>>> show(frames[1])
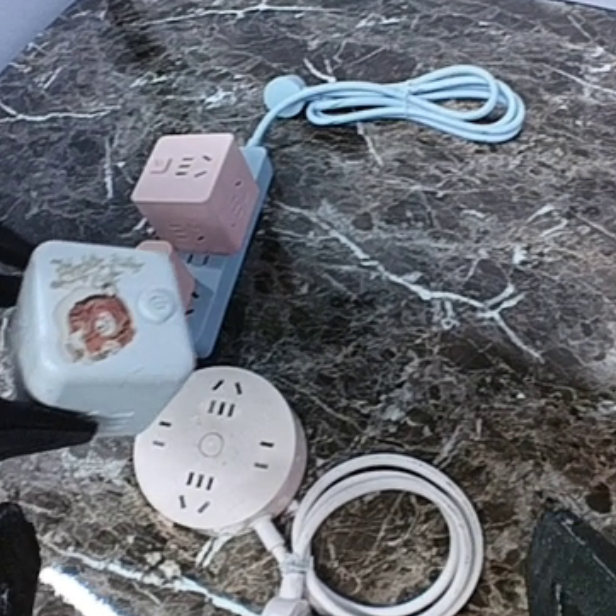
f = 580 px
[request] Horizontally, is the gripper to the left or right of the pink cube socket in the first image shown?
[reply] right
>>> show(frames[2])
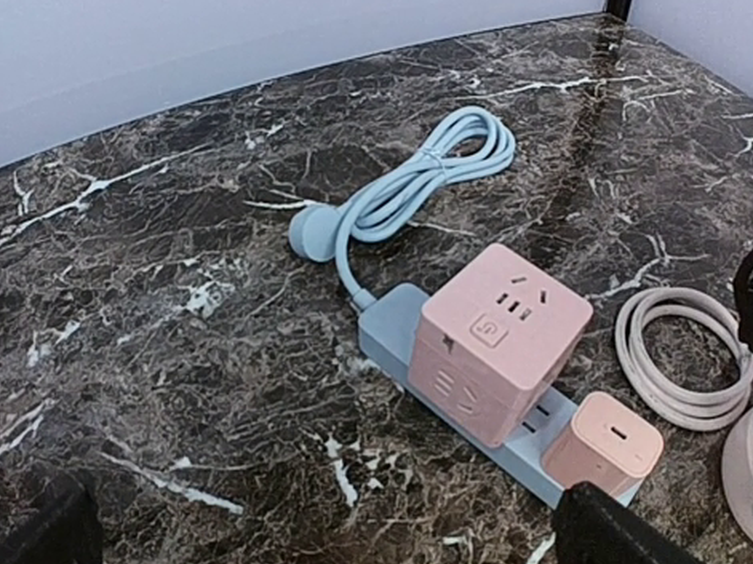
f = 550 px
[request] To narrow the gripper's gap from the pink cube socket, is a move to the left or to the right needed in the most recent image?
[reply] right
